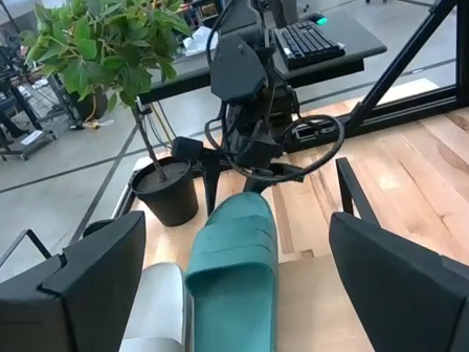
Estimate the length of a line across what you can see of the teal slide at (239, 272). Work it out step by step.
Real span ≈ 9.9 cm
Edges: (187, 272), (276, 272)
Span in pixels = 276 − 187 = 89 px
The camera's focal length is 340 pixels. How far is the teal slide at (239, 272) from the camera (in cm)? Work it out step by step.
Distance from the camera = focal length × real span ÷ span in pixels = 340 × 9.9 ÷ 89 = 37.8 cm
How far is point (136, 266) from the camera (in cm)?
9.5
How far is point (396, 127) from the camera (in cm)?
67.3
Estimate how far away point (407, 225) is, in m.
0.469
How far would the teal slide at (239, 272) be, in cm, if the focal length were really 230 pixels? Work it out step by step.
Distance from the camera = focal length × real span ÷ span in pixels = 230 × 9.9 ÷ 89 = 25.6 cm
